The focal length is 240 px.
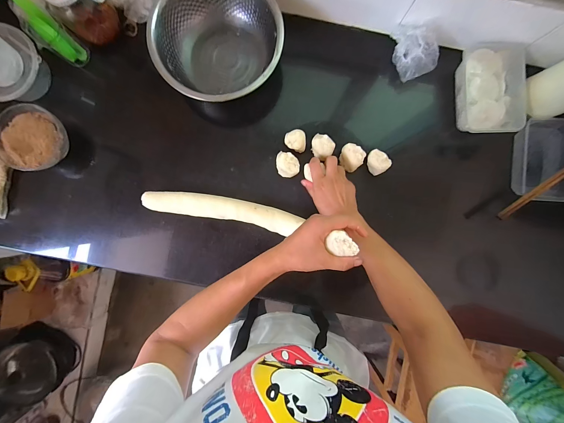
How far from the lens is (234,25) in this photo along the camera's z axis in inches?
19.36

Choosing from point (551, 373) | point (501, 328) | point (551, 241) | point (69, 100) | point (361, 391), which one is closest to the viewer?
point (361, 391)

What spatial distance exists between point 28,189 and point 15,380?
1071 millimetres

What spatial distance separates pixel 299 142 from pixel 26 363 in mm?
1436

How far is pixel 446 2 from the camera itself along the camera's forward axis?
41.5 centimetres

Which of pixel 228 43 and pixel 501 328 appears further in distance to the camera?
pixel 501 328

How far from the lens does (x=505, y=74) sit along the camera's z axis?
46.0 centimetres

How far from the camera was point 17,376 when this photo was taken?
102.1 centimetres

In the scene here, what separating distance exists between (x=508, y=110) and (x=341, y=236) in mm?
446

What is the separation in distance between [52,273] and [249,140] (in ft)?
3.91

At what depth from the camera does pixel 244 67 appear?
0.49 metres

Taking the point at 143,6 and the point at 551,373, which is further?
the point at 551,373

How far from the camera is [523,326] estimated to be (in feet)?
3.23

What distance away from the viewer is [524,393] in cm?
74.4

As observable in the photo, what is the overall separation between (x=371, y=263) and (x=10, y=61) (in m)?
0.72

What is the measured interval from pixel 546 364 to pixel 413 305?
3.095 ft

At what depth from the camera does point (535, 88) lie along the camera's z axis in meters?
0.48

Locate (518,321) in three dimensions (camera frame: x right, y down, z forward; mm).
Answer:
(978, 454, 1005)

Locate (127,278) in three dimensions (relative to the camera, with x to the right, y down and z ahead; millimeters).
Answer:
(-820, 358, 1290)

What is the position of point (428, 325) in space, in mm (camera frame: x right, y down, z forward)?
(186, 145, 309)

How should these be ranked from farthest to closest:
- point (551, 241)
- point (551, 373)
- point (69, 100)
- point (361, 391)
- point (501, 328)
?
point (501, 328) > point (551, 241) > point (551, 373) > point (69, 100) > point (361, 391)

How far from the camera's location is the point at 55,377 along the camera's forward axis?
1030 mm

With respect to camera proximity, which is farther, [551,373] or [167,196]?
[551,373]
